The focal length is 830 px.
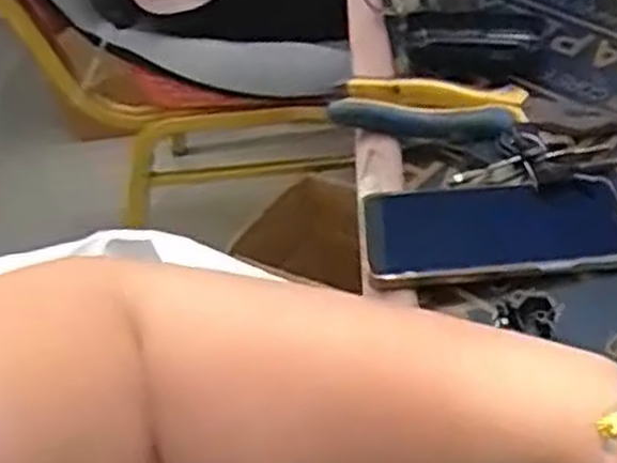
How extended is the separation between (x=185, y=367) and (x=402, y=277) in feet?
0.557

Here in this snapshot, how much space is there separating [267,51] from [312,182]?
7.79 inches

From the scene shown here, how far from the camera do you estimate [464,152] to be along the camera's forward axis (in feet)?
1.883

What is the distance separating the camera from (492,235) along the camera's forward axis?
19.46 inches

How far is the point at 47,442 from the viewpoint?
1.140 ft

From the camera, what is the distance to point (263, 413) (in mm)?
357

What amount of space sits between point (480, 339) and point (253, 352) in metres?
0.095

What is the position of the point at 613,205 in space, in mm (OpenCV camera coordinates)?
(194, -18, 509)

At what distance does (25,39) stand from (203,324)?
3.111 feet

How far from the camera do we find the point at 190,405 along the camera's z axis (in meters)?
0.359

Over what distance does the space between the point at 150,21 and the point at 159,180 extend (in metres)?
0.232

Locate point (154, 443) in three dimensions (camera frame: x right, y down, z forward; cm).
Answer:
(-6.0, 8.8, 36.5)

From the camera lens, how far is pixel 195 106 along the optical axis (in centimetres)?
120.8

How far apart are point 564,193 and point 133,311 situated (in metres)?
0.289

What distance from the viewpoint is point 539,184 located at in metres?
0.534

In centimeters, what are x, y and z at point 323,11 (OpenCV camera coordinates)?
(2.8, -26.9, 108.7)

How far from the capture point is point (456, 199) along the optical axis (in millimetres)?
532

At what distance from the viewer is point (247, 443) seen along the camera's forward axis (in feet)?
1.189
